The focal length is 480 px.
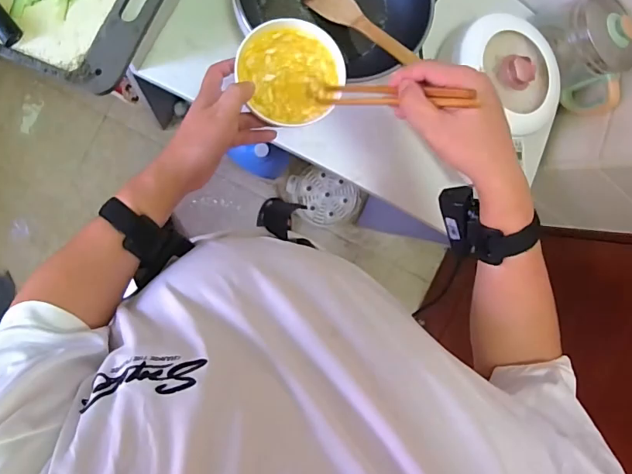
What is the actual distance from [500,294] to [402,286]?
1065 millimetres

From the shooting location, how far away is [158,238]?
441 millimetres

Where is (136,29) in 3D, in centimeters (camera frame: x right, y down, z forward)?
(-20.3, -22.9, 46.8)

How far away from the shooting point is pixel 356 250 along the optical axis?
144.5cm

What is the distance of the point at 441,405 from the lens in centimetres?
28.1

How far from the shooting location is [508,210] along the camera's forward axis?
0.382m

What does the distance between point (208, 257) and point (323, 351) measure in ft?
0.488

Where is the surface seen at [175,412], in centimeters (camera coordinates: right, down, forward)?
(-7.6, 9.7, 24.0)

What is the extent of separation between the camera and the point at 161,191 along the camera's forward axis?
0.419 meters

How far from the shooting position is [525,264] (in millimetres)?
400

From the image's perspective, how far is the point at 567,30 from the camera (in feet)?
2.077

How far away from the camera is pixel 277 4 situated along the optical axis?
59.7 centimetres

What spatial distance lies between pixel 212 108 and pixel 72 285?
0.211 meters

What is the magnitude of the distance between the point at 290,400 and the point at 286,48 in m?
0.373

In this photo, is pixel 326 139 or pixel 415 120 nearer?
pixel 415 120

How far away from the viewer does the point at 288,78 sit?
49.4 cm

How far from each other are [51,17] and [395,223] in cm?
112.7

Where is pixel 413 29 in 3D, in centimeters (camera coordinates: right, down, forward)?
(14.5, -30.5, 64.6)

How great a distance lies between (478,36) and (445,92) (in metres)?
0.345
